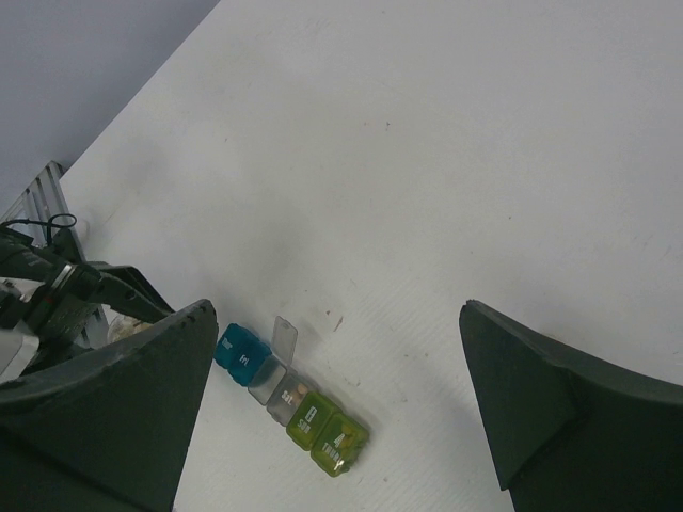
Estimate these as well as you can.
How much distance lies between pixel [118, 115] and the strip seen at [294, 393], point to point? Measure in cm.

63.1 cm

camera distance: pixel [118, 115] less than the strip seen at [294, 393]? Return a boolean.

False

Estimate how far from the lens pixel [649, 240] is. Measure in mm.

291 mm

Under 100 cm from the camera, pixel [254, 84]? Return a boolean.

True

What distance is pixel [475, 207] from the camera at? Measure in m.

0.360 m

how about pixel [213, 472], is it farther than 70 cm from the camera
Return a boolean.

False

